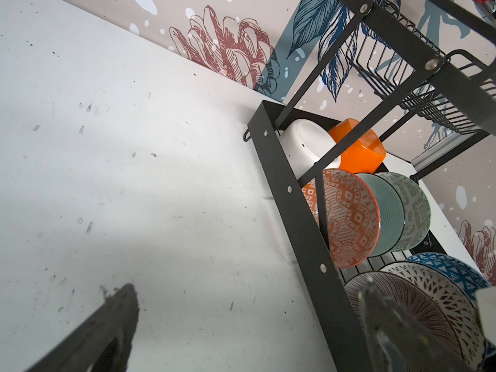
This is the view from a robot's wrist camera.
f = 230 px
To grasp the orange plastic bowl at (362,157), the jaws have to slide right.
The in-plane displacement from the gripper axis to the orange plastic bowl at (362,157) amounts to 19.6 cm to the right and 8.2 cm down.
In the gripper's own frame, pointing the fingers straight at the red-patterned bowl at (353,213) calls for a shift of 13.9 cm to the right and 10.4 cm down.
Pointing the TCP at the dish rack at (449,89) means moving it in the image up.
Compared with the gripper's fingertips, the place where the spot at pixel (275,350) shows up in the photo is lower.
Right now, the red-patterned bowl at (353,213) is 24.7 cm from the gripper tips.
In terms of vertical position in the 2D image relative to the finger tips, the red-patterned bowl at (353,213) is further up.
